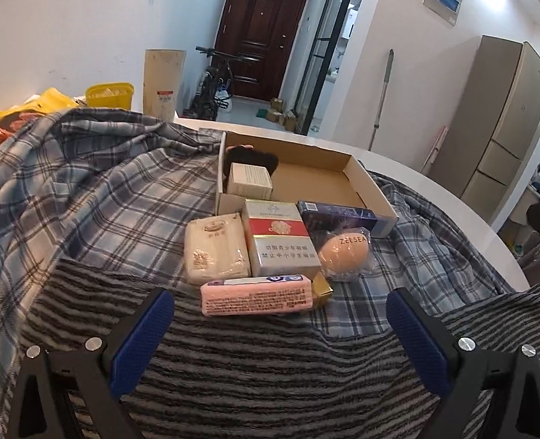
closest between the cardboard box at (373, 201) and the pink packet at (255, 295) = the pink packet
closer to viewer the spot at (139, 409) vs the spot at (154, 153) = the spot at (139, 409)
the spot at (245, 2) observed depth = 285.8 cm
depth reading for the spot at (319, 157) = 44.7 cm
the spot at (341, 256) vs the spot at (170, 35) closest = the spot at (341, 256)
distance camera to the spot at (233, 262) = 21.3 cm
